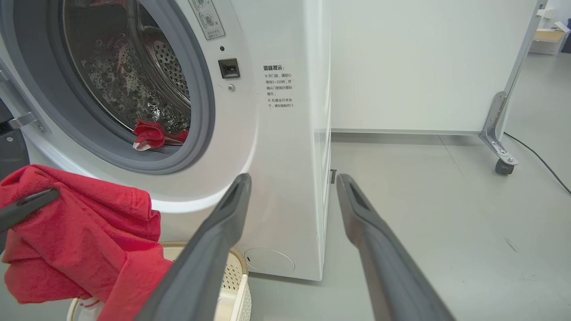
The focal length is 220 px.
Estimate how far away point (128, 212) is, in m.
0.242
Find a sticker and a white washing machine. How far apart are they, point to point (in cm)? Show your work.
Sticker: pixel (278, 80), depth ≈ 22.9 cm
White washing machine: pixel (208, 67), depth ≈ 25.2 cm
Offset across the image ≈ 8.5 cm
Depth offset = 25.2 - 22.9 = 2.3 cm
Straight-line distance = sqrt(offset across the image^2 + depth offset^2) = sqrt(8.5^2 + 2.3^2) = 8.8 cm
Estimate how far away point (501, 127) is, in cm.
77.0
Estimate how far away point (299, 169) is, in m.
0.295
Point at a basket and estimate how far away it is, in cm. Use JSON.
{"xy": [238, 303], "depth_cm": 32.4}
